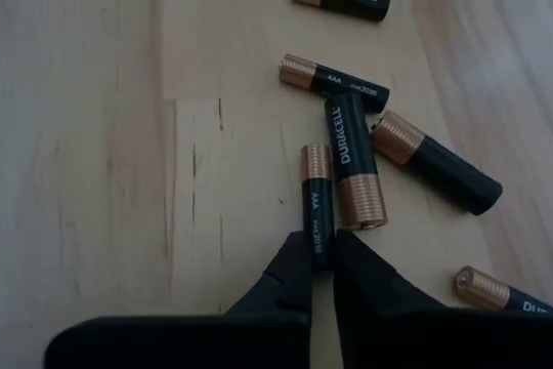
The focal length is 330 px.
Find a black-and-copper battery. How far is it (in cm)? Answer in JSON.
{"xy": [402, 142], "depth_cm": 11.5}
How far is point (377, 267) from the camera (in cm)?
7.6
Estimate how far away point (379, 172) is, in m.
0.121
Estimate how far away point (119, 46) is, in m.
0.124
